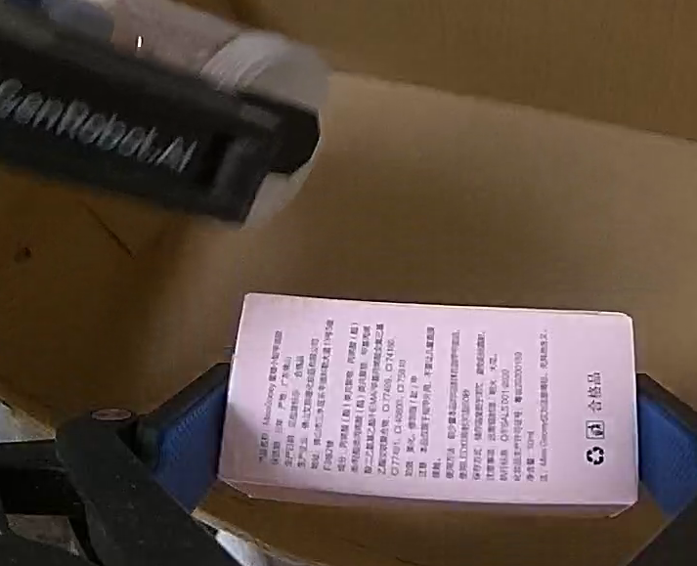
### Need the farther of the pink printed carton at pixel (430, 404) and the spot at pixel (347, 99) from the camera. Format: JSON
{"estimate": "spot at pixel (347, 99)"}

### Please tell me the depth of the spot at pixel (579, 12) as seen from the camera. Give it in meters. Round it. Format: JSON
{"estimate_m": 0.26}

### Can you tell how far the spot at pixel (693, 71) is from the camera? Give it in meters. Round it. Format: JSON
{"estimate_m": 0.26}

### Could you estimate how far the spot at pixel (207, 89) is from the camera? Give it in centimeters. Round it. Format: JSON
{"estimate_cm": 13}

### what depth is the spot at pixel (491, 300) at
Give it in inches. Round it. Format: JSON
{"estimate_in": 11}

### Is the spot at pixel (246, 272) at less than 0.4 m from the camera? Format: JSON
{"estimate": true}

